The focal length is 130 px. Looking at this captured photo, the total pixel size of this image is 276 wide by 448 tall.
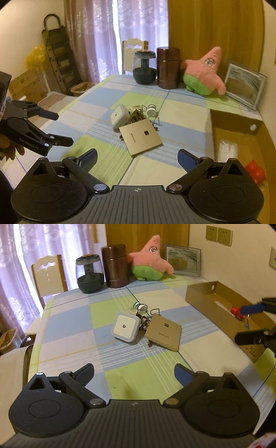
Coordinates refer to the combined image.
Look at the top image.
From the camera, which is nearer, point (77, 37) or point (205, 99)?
point (205, 99)

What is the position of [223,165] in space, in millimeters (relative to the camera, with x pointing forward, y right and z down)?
(73, 63, 34)

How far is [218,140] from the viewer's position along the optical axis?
1.026 ft

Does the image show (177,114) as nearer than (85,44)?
Yes

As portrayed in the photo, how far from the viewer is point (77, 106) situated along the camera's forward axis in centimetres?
50.1

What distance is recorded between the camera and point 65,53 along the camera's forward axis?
1759 millimetres

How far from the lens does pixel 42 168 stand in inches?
2.55

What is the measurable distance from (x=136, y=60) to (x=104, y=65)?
1328 mm

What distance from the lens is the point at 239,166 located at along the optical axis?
63mm

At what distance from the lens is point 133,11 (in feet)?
3.72

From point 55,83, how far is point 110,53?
3.348ft

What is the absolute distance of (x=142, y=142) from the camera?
0.32m

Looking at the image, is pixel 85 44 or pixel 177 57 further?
pixel 85 44

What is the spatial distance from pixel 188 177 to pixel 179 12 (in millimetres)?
663

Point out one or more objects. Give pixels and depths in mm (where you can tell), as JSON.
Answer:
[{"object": "tan box", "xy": [141, 138], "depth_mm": 326}, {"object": "white packet", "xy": [227, 150], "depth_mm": 252}, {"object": "red toy", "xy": [255, 172]}]

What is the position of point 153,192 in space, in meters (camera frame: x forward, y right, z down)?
(0.055, 0.008, 0.035)

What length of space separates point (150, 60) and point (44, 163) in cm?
62.0

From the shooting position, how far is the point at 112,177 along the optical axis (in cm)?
26.0
